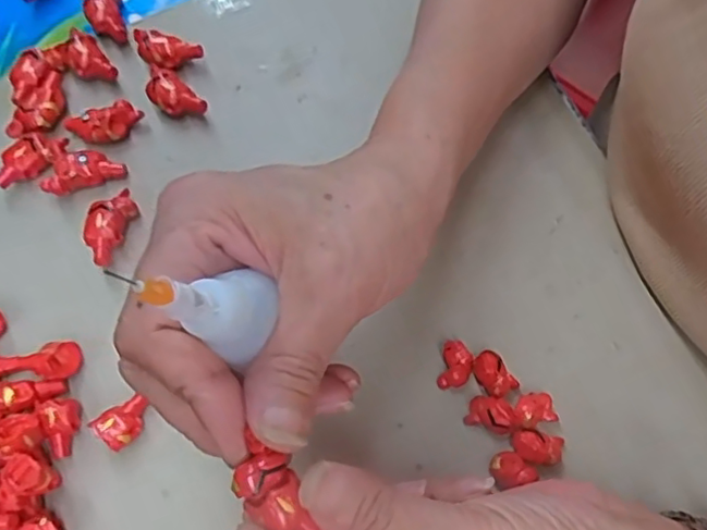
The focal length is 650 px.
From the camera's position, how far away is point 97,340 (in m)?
0.313

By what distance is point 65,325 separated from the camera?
12.50 inches

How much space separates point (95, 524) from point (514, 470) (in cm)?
17.8

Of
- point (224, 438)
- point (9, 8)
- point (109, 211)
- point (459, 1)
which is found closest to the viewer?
point (224, 438)

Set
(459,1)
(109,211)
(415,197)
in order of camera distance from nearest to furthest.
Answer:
(415,197) < (459,1) < (109,211)

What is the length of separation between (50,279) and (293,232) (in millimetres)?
186

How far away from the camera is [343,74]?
35.6 centimetres

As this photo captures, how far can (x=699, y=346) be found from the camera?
0.267 m

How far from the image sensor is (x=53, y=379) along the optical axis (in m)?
0.301

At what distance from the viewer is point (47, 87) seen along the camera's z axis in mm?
363

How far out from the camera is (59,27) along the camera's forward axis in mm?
398

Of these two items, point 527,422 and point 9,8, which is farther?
point 9,8

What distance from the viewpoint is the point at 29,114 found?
14.01 inches

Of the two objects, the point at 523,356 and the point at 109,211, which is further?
the point at 109,211

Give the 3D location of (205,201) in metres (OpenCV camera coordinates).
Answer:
(-0.040, -0.017, 0.194)

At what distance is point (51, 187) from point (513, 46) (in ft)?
0.744

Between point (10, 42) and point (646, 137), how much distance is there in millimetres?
335

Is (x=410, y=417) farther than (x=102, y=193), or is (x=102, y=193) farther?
(x=102, y=193)

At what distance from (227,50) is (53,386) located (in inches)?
7.45

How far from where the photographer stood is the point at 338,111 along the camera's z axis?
13.88 inches

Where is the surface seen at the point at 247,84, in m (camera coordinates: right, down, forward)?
(-0.051, -0.091, 0.359)

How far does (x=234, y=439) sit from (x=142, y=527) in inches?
4.94

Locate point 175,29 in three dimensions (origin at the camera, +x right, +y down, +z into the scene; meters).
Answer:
(-0.090, -0.121, 0.374)
